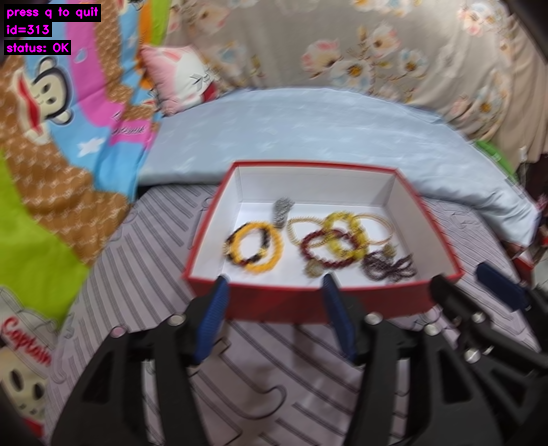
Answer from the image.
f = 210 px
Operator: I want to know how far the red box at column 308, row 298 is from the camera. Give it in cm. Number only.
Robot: 13.3
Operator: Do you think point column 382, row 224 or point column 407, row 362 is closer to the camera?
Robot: point column 407, row 362
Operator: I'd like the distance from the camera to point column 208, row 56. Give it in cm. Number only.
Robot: 75.5
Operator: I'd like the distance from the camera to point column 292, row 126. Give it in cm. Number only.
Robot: 46.3
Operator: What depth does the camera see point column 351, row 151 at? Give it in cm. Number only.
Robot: 36.1
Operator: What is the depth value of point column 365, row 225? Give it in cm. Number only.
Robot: 26.2
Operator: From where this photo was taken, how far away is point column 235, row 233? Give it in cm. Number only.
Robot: 23.7
